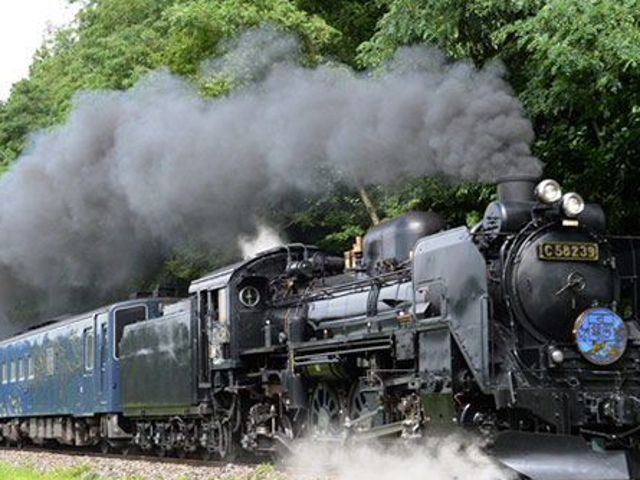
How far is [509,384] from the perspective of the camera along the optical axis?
32.0 feet

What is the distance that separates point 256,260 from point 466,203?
4.39 meters

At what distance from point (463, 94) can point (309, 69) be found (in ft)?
20.4

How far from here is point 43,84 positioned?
4085 centimetres

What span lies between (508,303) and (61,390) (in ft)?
44.4

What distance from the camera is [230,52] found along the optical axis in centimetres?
2035

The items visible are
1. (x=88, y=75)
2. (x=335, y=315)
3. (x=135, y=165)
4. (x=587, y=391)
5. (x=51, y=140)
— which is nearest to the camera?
(x=587, y=391)

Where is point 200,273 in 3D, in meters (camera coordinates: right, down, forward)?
(-3.18, 0.90, 26.28)

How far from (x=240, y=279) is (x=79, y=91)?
53.6 feet

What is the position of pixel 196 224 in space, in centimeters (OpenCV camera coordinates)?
(-274, -33, 2183)

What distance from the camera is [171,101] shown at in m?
21.4

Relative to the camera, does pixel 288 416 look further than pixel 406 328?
Yes

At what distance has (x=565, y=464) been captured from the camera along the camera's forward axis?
9.66 m

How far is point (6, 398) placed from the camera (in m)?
25.4

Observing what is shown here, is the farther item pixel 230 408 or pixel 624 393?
pixel 230 408

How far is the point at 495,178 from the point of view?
12.6m

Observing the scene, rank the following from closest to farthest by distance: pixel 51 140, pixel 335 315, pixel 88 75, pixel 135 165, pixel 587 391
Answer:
1. pixel 587 391
2. pixel 335 315
3. pixel 135 165
4. pixel 51 140
5. pixel 88 75

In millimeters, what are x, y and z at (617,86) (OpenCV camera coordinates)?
(3773, -1941, 12628)

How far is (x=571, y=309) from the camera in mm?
10320

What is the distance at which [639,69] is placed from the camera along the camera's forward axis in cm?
1205

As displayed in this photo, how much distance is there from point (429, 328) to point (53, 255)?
17.4 m

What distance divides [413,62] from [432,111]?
177 cm
